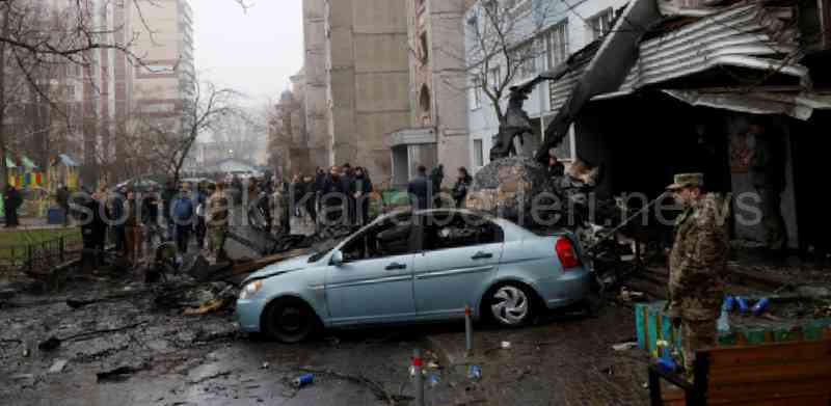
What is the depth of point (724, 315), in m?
6.680
